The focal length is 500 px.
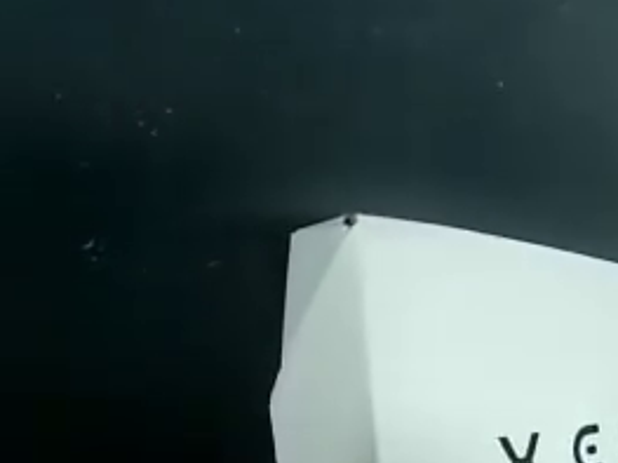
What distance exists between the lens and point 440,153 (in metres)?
0.178

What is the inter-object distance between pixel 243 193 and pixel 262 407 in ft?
0.222

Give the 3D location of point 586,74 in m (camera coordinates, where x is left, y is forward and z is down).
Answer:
(-0.124, 0.205, -0.085)

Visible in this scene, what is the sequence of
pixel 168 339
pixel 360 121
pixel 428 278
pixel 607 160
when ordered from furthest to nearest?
pixel 607 160 > pixel 360 121 > pixel 168 339 > pixel 428 278

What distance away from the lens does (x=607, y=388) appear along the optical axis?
13.4cm

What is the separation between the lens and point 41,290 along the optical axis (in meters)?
0.135

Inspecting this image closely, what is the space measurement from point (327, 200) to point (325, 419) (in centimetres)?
7.2

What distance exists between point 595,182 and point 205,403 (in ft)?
0.622

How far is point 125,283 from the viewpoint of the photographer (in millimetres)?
143

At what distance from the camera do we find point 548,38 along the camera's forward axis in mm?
199

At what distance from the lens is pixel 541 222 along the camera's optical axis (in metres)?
0.190

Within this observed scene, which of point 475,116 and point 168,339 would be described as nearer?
point 168,339

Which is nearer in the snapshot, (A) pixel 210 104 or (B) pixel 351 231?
(B) pixel 351 231

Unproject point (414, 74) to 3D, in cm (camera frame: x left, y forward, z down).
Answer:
(-3.6, 17.7, -6.0)

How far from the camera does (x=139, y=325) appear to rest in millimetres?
143

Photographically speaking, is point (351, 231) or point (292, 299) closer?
point (351, 231)

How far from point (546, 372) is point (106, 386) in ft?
0.434

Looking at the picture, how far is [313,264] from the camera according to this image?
0.456 feet

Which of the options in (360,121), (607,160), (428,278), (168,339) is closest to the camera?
(428,278)

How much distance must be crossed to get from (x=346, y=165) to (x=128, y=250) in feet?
0.245

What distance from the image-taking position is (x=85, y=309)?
139 mm

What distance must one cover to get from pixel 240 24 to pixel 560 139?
0.139 metres

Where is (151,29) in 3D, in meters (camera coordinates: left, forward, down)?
(0.054, 0.150, -0.069)
